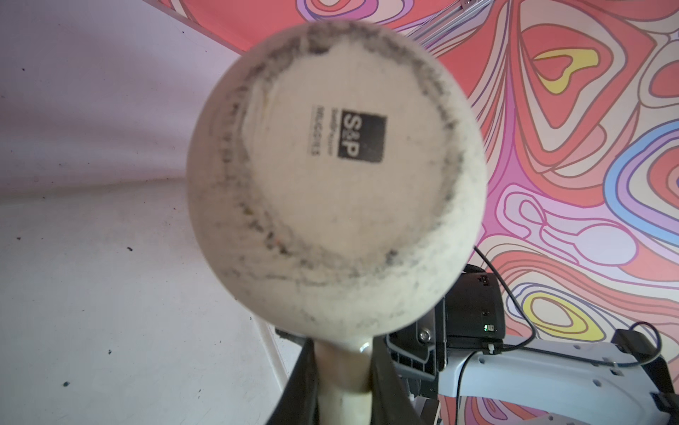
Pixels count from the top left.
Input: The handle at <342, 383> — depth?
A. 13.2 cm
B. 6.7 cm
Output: B.
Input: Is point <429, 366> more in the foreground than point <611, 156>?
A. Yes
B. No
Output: A.
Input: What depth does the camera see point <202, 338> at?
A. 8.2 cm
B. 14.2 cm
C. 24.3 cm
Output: C.
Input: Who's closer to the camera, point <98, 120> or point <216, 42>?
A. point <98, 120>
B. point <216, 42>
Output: A.
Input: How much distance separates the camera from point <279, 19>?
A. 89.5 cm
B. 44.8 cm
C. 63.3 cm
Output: B.
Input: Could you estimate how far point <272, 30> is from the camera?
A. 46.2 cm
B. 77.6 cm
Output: A.
